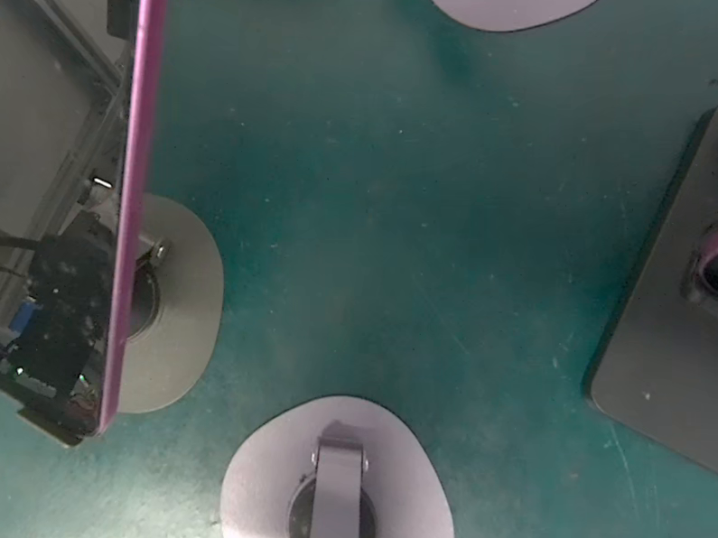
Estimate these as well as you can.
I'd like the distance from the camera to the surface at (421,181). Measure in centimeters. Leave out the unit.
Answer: 24.1
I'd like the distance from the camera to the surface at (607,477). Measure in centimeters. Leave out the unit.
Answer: 23.2
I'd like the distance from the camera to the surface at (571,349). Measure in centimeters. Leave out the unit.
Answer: 23.6
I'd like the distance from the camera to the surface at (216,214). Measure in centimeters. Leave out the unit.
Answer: 23.9
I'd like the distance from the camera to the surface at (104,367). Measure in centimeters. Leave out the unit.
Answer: 15.1
